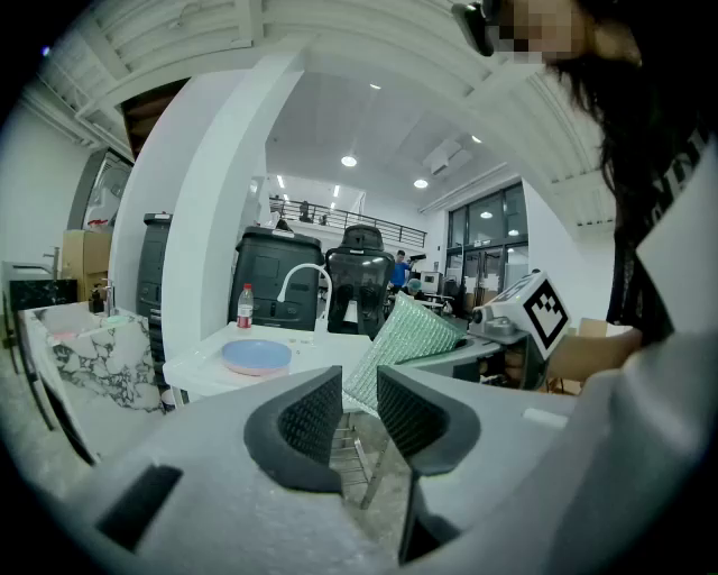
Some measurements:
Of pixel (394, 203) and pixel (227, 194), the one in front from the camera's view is pixel (227, 194).
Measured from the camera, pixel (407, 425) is 68 mm away.
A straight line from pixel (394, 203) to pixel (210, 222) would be 7156 mm long.
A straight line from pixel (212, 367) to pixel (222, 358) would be 55 mm long.
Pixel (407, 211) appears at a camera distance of 6828 mm.
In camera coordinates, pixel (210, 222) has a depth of 509 mm.
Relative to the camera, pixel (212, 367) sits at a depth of 386 mm.
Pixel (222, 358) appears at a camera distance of 440 mm.
